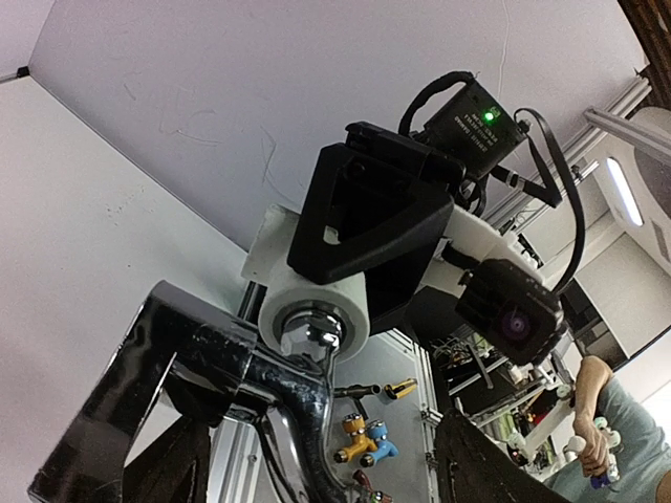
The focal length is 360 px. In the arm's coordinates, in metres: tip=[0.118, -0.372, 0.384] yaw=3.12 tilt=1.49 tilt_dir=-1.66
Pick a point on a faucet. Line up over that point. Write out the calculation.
Faucet: pixel (277, 383)
Going straight down, the gripper lands: below the image
Gap right in the image ≈ -0.024 m
Gap up in the image ≈ -0.002 m
Image right, in the arm's axes = (cos(yaw), sin(yaw)) = (cos(3.12), sin(3.12)) = (-1.000, 0.022)
Image up, in the arm's axes = (-sin(yaw), cos(yaw)) = (-0.022, -1.000)
Move = gap right × image right + gap up × image up = -0.024 × (-1.000, 0.022) + (-0.002) × (-0.022, -1.000) = (0.024, 0.001) m
Target = tip + move = (0.118, -0.372) + (0.024, 0.001) = (0.142, -0.371) m
Length of the move = √(0.024² + 0.001²) = 0.024 m
Already lined up (within 0.02 m)? 0.024 ≥ 0.02, so no
